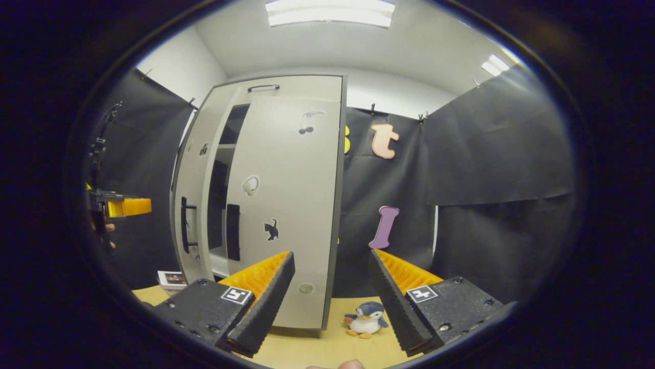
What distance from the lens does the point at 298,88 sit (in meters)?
0.439

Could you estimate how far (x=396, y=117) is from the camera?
1.080 metres

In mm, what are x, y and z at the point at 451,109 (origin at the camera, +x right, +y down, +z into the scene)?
(773, -550, 683)

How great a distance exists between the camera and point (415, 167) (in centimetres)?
101.0

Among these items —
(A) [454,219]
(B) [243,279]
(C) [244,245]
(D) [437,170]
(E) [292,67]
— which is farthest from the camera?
(E) [292,67]

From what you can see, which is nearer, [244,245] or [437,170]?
[244,245]

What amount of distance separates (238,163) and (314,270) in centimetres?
37.2

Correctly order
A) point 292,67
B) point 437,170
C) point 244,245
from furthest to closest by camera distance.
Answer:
point 292,67
point 437,170
point 244,245

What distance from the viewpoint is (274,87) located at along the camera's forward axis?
1.446 feet

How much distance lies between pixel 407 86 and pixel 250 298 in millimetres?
2151

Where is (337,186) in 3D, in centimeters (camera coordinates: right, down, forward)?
(2.5, -0.2, 40.1)

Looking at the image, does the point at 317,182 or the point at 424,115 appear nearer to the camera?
the point at 317,182

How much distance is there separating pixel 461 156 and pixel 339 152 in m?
0.744

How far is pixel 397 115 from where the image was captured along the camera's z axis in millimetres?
1083

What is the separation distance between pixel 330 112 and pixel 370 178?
2.131 feet

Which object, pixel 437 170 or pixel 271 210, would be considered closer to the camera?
pixel 271 210

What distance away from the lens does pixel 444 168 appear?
31.15 inches

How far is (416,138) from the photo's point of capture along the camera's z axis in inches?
40.45

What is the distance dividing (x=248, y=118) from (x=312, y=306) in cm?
64.9

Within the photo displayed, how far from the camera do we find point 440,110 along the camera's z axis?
0.786 metres

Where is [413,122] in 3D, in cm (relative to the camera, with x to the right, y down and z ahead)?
(68.3, -58.1, 106.5)

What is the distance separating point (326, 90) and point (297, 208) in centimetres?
42.4

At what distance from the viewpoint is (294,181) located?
386 millimetres
